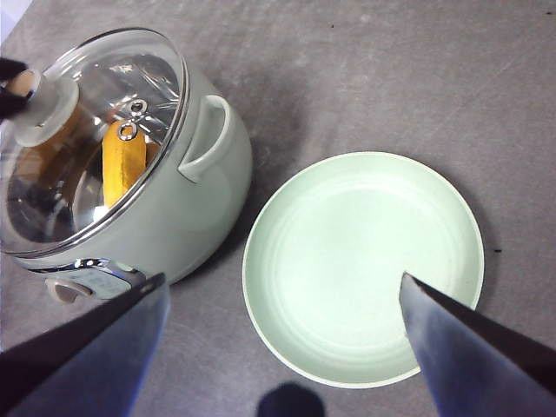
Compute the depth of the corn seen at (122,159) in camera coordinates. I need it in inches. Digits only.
14.9
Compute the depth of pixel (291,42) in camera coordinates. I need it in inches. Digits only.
19.7
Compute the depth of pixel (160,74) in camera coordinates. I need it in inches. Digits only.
15.3
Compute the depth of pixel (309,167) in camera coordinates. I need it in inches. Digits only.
14.8
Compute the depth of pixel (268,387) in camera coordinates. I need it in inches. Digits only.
13.2
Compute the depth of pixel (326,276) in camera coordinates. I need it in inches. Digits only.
13.8
